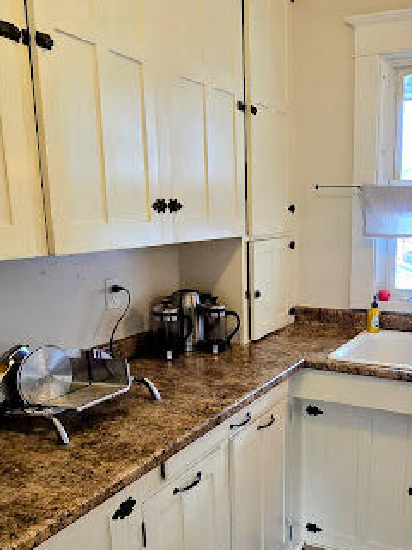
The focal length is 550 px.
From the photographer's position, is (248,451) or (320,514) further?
(320,514)

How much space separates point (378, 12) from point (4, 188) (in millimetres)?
1884

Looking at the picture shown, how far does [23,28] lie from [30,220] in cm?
46

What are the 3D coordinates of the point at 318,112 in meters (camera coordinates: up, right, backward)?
(0.78, 0.57, -2.68)

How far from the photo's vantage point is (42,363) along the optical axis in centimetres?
170

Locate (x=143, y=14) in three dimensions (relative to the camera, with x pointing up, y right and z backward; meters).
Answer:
(0.79, -0.17, -1.82)

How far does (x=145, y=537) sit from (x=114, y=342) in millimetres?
932

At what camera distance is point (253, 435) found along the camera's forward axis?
1881mm

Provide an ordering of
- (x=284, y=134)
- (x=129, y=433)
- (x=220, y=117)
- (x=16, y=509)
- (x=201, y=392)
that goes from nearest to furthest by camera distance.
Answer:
(x=16, y=509)
(x=129, y=433)
(x=201, y=392)
(x=220, y=117)
(x=284, y=134)

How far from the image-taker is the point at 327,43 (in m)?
2.64

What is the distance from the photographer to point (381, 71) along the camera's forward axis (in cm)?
249

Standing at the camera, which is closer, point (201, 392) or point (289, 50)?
point (201, 392)

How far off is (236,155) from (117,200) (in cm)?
71

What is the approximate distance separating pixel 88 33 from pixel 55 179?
16.6 inches

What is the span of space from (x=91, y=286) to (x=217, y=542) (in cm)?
100

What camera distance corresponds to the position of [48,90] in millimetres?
1536

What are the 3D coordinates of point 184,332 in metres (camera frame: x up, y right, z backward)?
(-0.25, -0.07, -2.33)

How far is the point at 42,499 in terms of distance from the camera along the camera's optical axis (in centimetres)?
120

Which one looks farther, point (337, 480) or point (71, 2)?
point (337, 480)

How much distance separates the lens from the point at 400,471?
6.73ft

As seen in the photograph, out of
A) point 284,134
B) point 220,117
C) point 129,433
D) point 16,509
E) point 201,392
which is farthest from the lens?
point 284,134

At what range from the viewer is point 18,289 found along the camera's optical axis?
73.0 inches

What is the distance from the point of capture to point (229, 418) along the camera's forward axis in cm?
172
